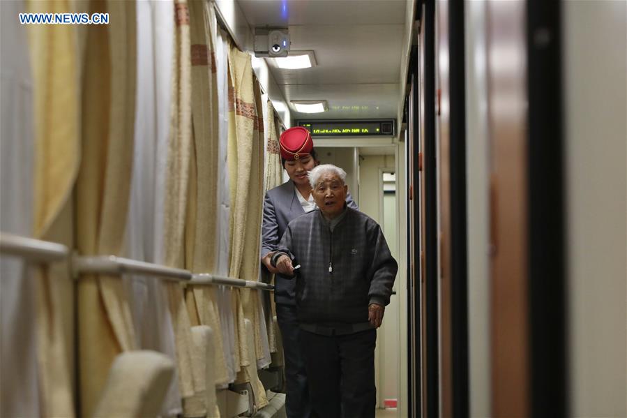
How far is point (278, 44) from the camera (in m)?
4.781
